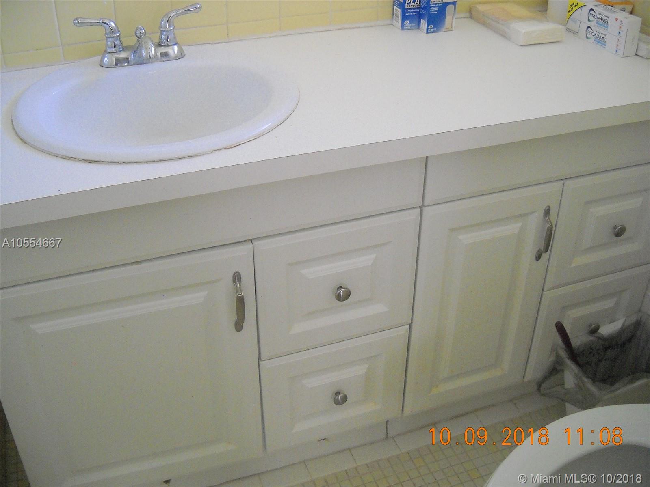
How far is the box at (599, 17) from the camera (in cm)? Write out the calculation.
Opposite edges: (566, 19), (641, 19)
Real span ≈ 15.2 cm
Span in the image = 641 - 566 = 75 px
Focal length ≈ 710 px
Distance = focal length * real span / span in the image = 710 * 15.2 / 75 = 143.9 cm
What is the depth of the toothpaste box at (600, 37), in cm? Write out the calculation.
Opposite edges: (567, 28), (640, 23)
Real span ≈ 15.0 cm
Span in the image = sqrt((640 - 567)^2 + (28 - 23)^2) = 73 px
Distance = focal length * real span / span in the image = 710 * 15.0 / 73 = 145.9 cm
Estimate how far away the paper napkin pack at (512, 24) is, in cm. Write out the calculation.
Opposite edges: (472, 5), (562, 40)
Real span ≈ 20.9 cm
Span in the image = sqrt((562 - 472)^2 + (40 - 5)^2) = 97 px
Distance = focal length * real span / span in the image = 710 * 20.9 / 97 = 153.0 cm
